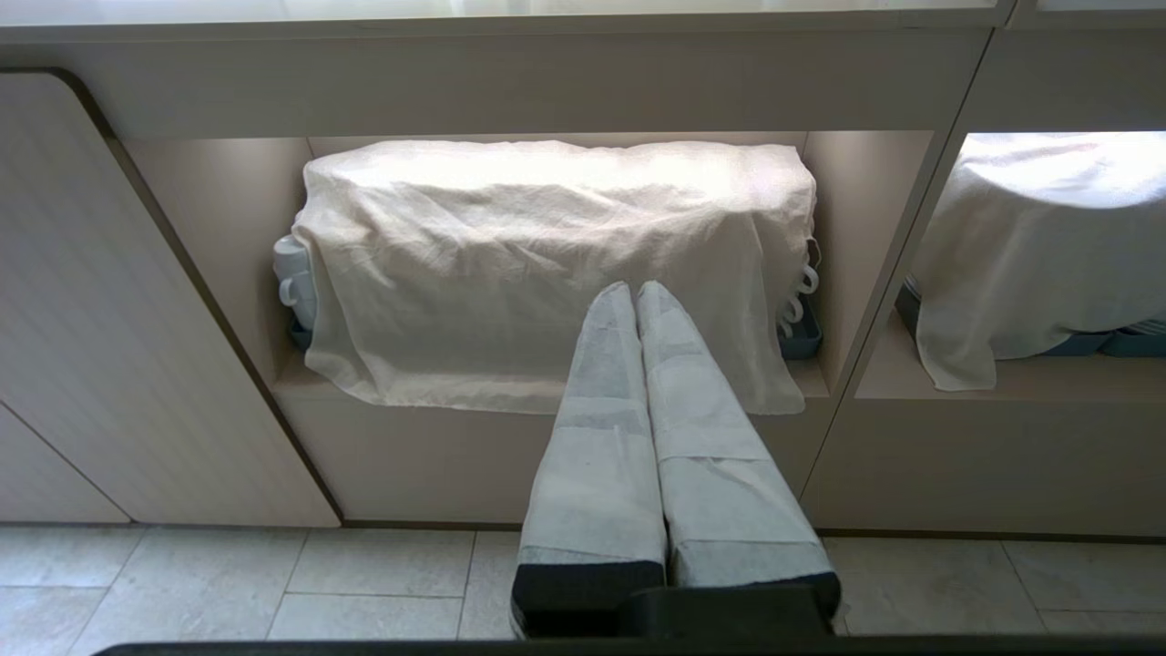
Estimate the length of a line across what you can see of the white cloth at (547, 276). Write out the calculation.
Physical size ≈ 67.7 cm
Opposite edges: (313, 276), (801, 278)
Apparent size = √((801 − 313)² + (278 − 276)²) = 488 px
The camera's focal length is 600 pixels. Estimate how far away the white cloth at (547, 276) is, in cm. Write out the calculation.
Depth = focal length × physical size ÷ apparent size = 600 × 67.7 ÷ 488 = 83.2 cm
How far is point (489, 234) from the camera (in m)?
0.828
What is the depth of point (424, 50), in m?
0.519
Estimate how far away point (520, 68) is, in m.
0.528
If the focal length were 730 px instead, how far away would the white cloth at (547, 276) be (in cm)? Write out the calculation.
Depth = focal length × physical size ÷ apparent size = 730 × 67.7 ÷ 488 = 101.3 cm
